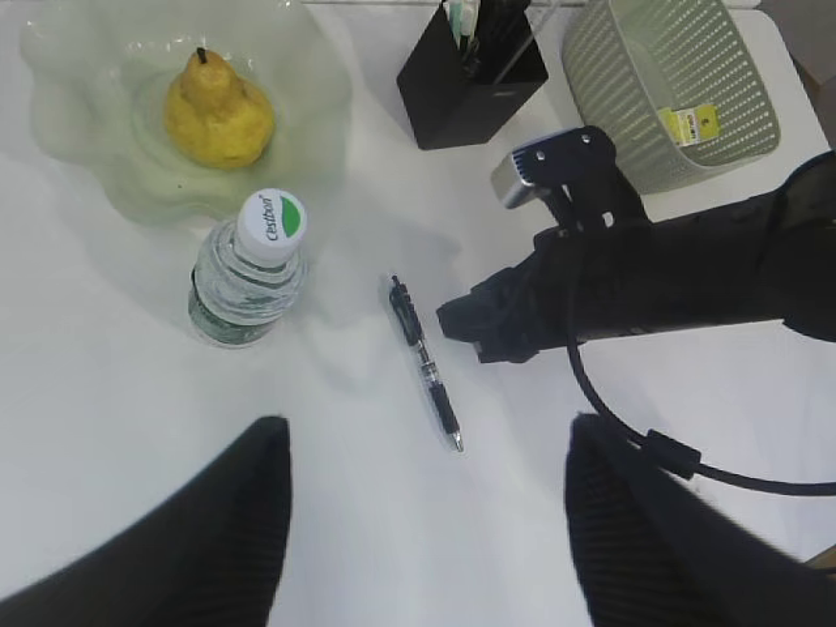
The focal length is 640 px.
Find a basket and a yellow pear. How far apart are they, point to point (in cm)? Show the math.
Basket: at (660, 51), depth ~ 70.4 cm
Yellow pear: at (218, 116), depth ~ 43.8 cm
Offset across the image ~ 42.2 cm
Depth offset = 70.4 - 43.8 = 26.6 cm
Total distance = sqrt(offset across the image**2 + depth offset**2) = sqrt(42.2**2 + 26.6**2) = 49.9 cm
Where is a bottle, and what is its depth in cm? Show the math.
Location: (248, 274)
Opposite edges: (212, 232), (291, 304)
Size in the image = sqrt((291 - 212)**2 + (304 - 232)**2) = 107 px
True size ~ 6.1 cm
Distance from the camera = focal length * true size / size in the image = 640 * 6.1 / 107 = 36.5 cm
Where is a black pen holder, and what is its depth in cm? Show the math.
Location: (453, 110)
Opposite edges: (411, 55), (512, 115)
Size in the image = sqrt((512 - 411)**2 + (115 - 55)**2) = 117 px
True size ~ 9.9 cm
Distance from the camera = focal length * true size / size in the image = 640 * 9.9 / 117 = 54.2 cm
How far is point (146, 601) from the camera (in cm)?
6.4
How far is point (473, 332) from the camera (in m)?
0.43
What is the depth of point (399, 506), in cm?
47.3
